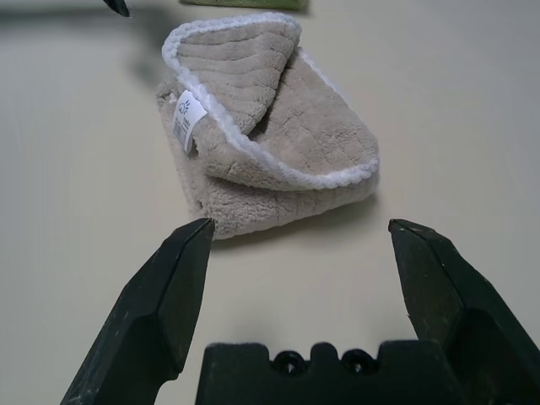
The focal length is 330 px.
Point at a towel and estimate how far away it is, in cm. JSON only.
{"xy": [305, 131], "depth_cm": 22.7}
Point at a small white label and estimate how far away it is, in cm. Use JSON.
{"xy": [190, 111], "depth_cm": 20.3}
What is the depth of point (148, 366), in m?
0.079
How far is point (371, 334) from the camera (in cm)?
18.4
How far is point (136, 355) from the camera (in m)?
0.074
